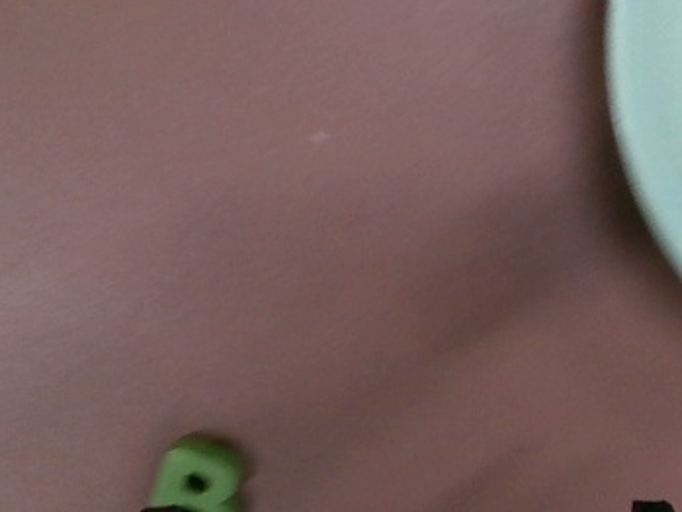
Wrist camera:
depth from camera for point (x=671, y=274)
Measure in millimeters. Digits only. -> 211
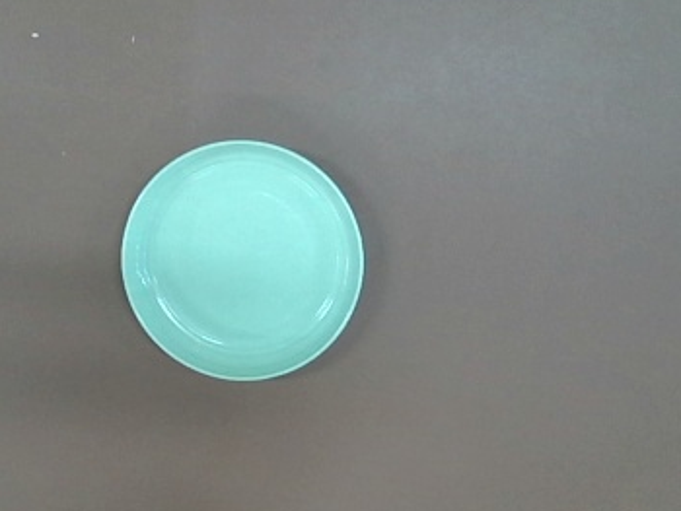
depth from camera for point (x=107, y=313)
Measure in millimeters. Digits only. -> 641
